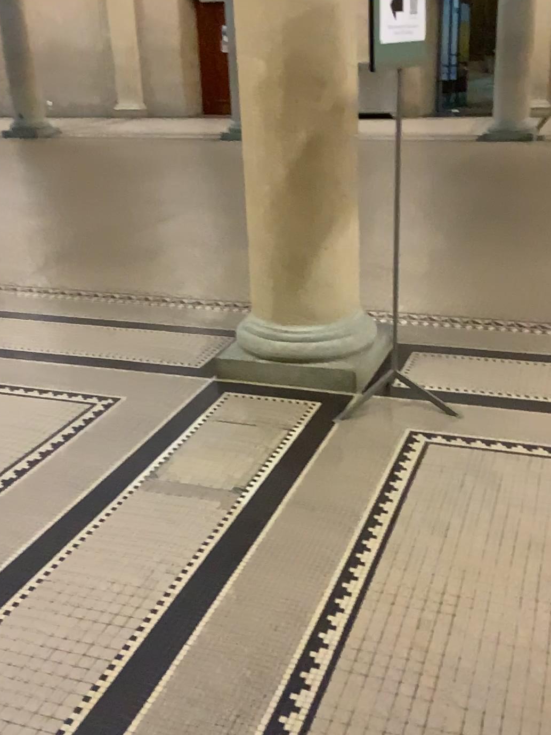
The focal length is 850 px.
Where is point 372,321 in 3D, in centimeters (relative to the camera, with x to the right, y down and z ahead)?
(53, -25, 463)

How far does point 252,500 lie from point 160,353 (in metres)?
1.61

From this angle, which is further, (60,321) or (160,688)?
(60,321)

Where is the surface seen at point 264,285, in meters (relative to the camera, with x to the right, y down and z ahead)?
(-0.05, -0.39, 3.99)

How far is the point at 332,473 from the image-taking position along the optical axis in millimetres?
3207

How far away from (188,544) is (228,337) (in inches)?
75.8

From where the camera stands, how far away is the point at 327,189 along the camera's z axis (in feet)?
12.5

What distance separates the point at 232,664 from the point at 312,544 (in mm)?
597

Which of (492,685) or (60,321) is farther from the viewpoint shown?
(60,321)

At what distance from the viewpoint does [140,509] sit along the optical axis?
3.04m

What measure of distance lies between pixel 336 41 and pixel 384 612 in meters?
2.43

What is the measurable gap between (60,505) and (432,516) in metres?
1.32

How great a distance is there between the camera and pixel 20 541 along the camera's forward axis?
113 inches

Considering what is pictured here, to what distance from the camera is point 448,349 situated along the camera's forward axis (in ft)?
14.2

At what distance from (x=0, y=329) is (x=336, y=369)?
2.08 meters

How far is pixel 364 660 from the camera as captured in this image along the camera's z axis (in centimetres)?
224

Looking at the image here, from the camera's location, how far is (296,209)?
3.83 metres

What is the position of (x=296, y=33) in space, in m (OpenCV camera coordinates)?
(0.09, -1.41, 3.56)

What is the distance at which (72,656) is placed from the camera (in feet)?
7.59

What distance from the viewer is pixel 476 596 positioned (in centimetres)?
246
